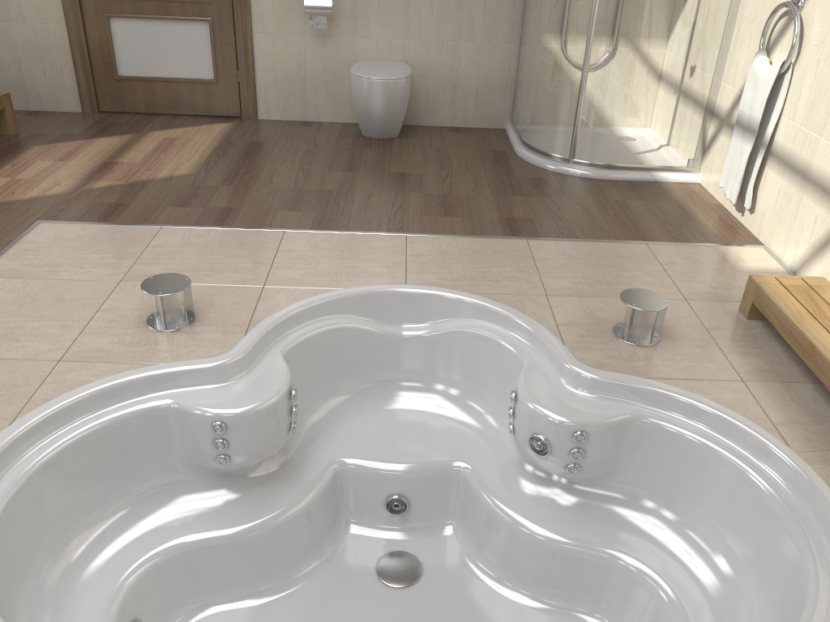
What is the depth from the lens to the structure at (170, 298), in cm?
226.6
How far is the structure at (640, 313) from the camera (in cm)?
230.6
